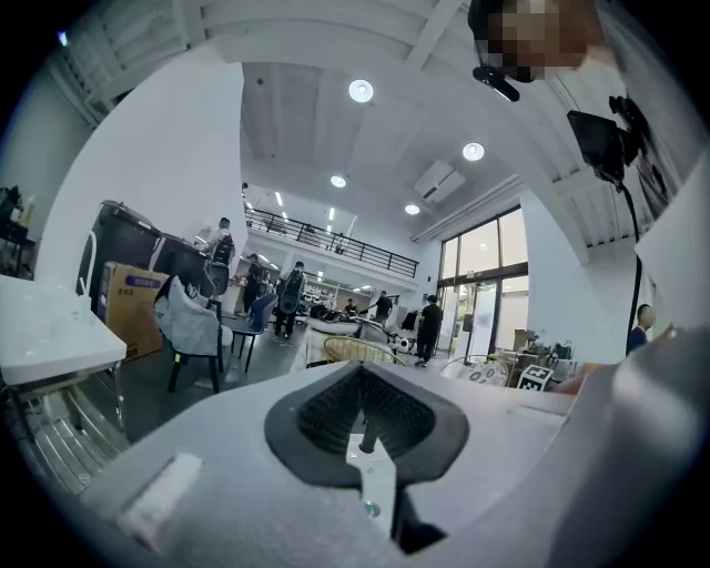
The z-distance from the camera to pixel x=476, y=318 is 4.10 m.
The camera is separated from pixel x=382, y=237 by 7.23 m.
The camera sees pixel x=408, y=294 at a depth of 7.28 m.
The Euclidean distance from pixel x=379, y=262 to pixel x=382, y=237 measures 1.15 m.
